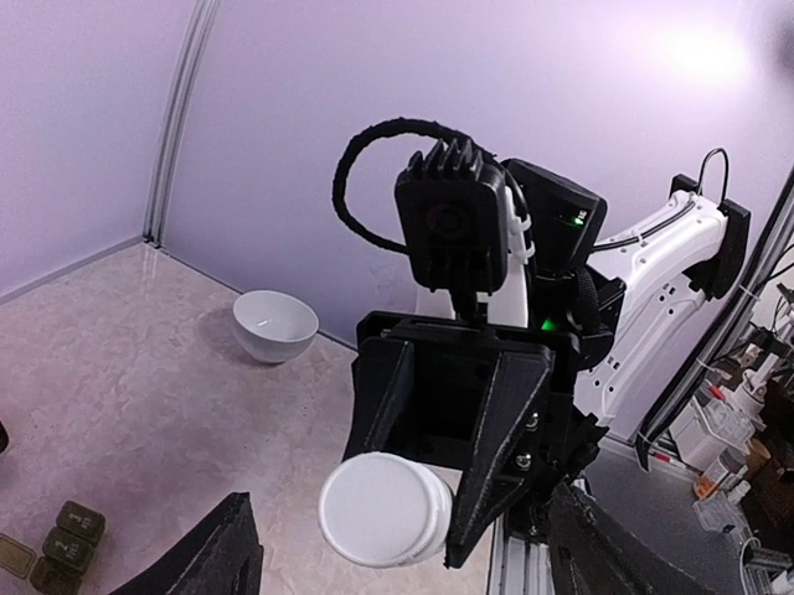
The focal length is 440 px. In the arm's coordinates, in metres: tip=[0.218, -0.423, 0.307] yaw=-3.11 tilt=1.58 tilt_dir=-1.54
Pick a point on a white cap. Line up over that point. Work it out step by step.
White cap: pixel (385, 505)
Spot straight below the gripper: (372, 561)
Offset right in the image ≈ 0.000 m
Offset up in the image ≈ 0.014 m
Image right, in the arm's axes = (cos(yaw), sin(yaw)) = (cos(-3.11), sin(-3.11)) = (-1.000, -0.032)
Image up, in the arm's axes = (-sin(yaw), cos(yaw)) = (0.032, -1.000)
Move = offset right × image right + offset up × image up = 0.000 × (-1.000, -0.032) + 0.014 × (0.032, -1.000) = (0.000, -0.014) m
New position = tip + move = (0.218, -0.423) + (0.000, -0.014) = (0.218, -0.437) m
Length of the move = √(0.000² + (-0.014)²) = 0.014 m
Lined up before moving (within 0.02 m)? 0.014 < 0.02, so yes
